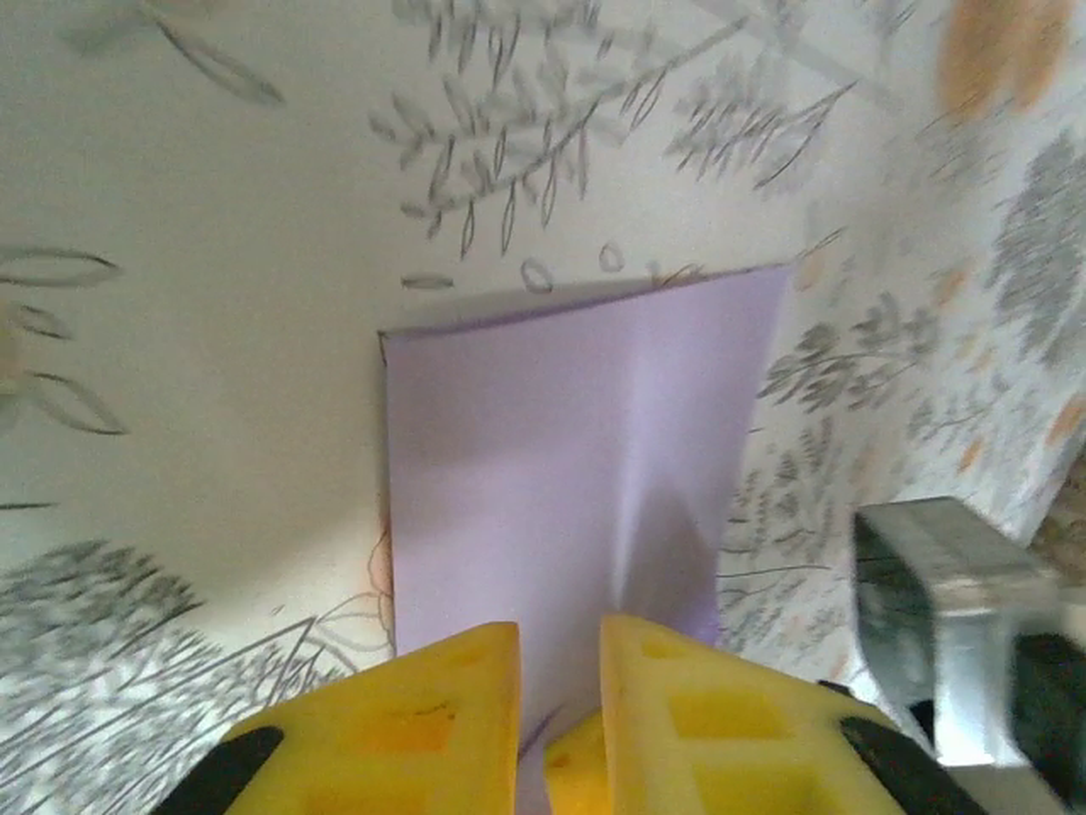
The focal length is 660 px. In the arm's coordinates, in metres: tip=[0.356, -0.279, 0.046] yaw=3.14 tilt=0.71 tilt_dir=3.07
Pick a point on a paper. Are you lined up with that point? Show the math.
Paper: at (567, 442)
Spot straight below the gripper: (448, 549)
Gap right in the picture: about 0.027 m
Gap up in the picture: about 0.012 m
Picture right, in the arm's axes = (cos(yaw), sin(yaw)) = (cos(3.14), sin(3.14)) = (-1.000, 0.002)
Picture up, in the arm's axes = (-sin(yaw), cos(yaw)) = (-0.002, -1.000)
Move = gap right * picture right + gap up * picture up = 0.027 * (-1.000, 0.002) + 0.012 * (-0.002, -1.000) = (-0.027, -0.012) m
New position = tip + move = (0.356, -0.279) + (-0.027, -0.012) = (0.329, -0.291) m
Distance to move = sqrt((-0.027)^2 + (-0.012)^2) = 0.030 m
Lined up (within 0.02 m)? 0.030 >= 0.02, so no
